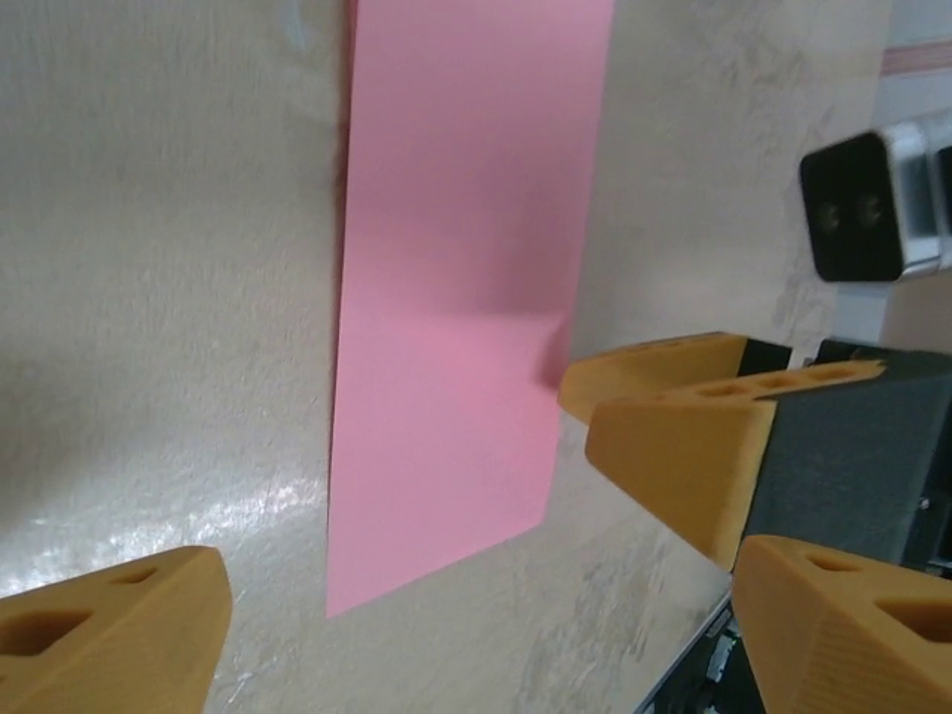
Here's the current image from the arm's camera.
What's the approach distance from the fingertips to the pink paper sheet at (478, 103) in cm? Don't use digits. Eleven centimetres.
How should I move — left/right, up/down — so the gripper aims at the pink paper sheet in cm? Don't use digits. Right by zero centimetres and up by six centimetres.
